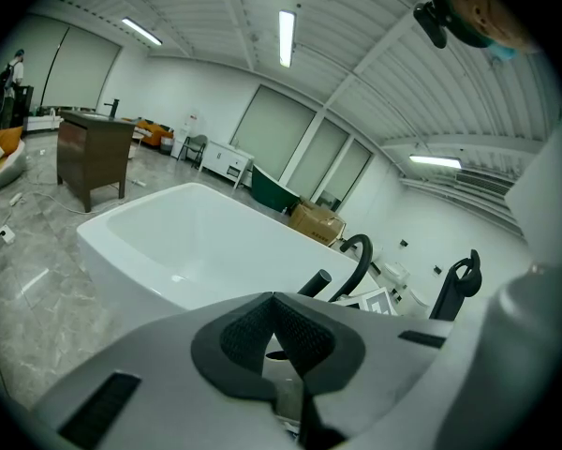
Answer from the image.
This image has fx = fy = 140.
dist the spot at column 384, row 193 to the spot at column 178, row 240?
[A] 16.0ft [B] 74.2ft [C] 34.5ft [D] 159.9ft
[A]
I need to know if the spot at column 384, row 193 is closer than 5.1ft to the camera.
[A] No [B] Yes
[A]
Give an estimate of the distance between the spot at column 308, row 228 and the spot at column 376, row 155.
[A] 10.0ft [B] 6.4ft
[A]
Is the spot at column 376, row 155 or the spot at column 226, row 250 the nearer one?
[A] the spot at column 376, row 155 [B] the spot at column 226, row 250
[B]
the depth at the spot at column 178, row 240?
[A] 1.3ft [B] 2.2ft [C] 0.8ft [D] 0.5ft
[B]
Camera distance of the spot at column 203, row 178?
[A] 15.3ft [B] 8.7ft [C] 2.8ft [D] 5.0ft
[B]
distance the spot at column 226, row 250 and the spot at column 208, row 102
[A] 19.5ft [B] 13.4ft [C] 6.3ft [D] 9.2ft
[B]
